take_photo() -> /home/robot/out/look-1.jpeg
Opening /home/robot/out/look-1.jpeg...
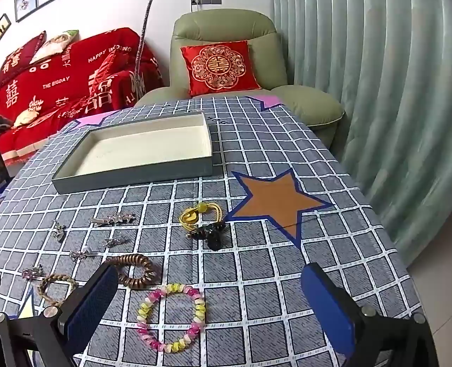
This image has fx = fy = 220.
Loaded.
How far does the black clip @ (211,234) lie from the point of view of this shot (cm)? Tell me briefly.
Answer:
23.8 centimeters.
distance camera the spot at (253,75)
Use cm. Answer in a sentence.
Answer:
It's 119.4 centimeters away.
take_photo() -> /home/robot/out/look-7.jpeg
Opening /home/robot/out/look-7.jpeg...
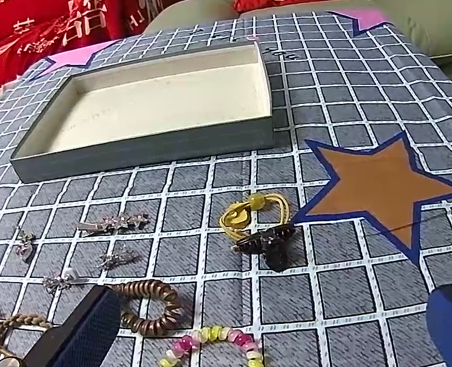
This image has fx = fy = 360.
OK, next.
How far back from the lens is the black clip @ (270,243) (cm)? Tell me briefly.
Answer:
24.9 centimeters, roughly.
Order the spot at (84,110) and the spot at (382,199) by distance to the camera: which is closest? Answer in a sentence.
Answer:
The spot at (382,199) is nearer.
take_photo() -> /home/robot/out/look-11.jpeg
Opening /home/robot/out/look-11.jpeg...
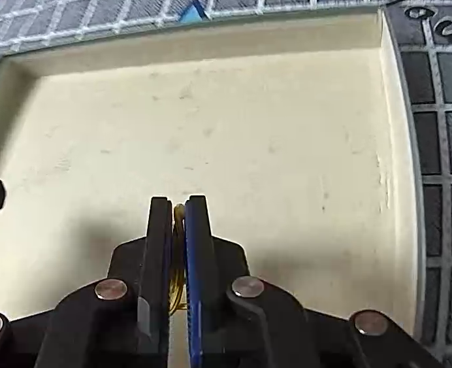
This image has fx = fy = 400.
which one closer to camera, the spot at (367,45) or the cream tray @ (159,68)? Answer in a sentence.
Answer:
Pretty sure it's the spot at (367,45).
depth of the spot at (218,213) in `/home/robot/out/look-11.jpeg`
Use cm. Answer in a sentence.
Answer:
Its depth is about 21.5 centimeters.
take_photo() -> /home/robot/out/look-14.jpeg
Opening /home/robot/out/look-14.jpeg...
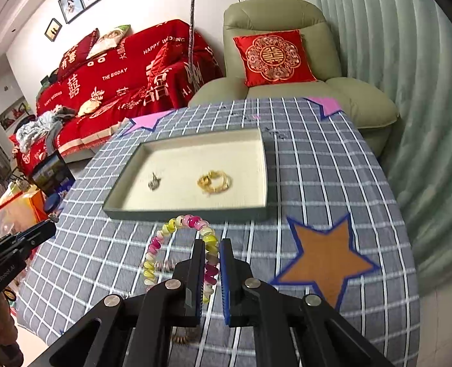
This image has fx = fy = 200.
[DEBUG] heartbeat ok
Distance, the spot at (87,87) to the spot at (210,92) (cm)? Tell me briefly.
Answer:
Roughly 161.8 centimeters.
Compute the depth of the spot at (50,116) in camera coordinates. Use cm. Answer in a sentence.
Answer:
It's about 160.8 centimeters away.
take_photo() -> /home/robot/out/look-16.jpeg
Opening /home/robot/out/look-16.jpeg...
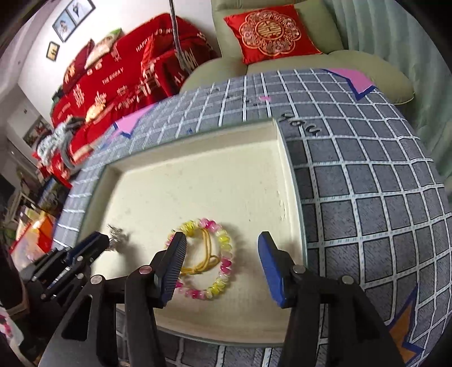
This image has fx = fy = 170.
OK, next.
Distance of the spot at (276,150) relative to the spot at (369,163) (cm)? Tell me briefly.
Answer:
Somewhere around 11.8 centimeters.
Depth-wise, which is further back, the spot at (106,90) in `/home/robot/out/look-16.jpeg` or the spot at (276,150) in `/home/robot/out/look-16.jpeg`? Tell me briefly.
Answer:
The spot at (106,90) in `/home/robot/out/look-16.jpeg`.
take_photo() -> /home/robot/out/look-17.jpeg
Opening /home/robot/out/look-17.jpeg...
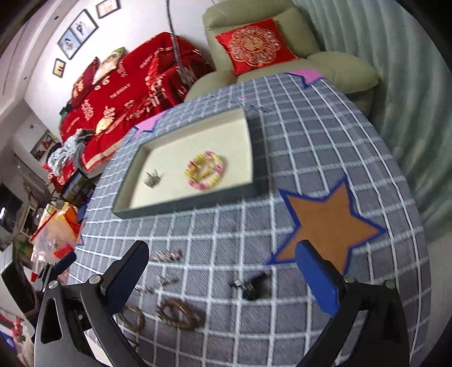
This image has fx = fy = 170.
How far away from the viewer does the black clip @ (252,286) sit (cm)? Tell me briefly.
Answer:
About 17.3 centimeters from the camera.
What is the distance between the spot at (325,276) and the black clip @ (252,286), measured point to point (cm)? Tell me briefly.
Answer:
Around 12.6 centimeters, point to point.
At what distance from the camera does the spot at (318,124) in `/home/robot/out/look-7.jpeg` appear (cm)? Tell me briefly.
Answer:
Around 36.6 centimeters.
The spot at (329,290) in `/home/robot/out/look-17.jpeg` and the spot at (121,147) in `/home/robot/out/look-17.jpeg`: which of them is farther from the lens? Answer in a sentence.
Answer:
The spot at (121,147) in `/home/robot/out/look-17.jpeg` is deeper.
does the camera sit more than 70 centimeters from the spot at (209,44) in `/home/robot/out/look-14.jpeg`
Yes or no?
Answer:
yes
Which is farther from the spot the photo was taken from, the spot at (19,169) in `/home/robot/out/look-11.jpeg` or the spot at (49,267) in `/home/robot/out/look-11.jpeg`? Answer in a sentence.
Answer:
The spot at (19,169) in `/home/robot/out/look-11.jpeg` is deeper.
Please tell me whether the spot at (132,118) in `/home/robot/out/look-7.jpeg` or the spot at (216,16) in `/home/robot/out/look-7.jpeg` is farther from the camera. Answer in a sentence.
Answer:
The spot at (216,16) in `/home/robot/out/look-7.jpeg` is farther.
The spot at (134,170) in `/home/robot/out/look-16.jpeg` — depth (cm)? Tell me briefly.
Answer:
Roughly 26.8 centimeters from the viewpoint.
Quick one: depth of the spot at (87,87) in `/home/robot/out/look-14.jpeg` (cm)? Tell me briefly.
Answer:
Looks like 151.5 centimeters.
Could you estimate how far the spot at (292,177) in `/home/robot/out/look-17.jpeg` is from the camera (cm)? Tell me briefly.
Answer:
Somewhere near 23.4 centimeters.
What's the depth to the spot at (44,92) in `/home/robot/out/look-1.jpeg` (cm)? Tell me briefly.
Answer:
Approximately 129.2 centimeters.
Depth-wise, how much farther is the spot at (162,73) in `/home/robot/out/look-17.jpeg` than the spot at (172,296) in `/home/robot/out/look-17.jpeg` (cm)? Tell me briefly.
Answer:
Roughly 70.3 centimeters.
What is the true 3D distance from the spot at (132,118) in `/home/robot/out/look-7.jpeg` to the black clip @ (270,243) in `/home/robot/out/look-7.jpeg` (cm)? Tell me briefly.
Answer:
~26.6 centimeters
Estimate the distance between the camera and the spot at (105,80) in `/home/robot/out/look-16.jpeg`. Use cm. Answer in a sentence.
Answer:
It's 114.8 centimeters away.
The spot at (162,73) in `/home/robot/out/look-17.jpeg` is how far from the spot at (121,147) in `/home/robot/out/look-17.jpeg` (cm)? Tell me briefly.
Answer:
approx 69.6 centimeters
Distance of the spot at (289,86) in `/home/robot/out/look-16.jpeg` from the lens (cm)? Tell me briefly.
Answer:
Around 26.4 centimeters.
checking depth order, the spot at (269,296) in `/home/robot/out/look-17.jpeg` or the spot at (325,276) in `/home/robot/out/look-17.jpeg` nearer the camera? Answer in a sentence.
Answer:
The spot at (325,276) in `/home/robot/out/look-17.jpeg` is closer.
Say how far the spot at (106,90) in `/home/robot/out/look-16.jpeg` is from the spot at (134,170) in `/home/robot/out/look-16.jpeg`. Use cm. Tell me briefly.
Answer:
167.8 centimeters or so.
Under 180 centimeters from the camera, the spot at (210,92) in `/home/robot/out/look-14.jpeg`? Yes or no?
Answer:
yes
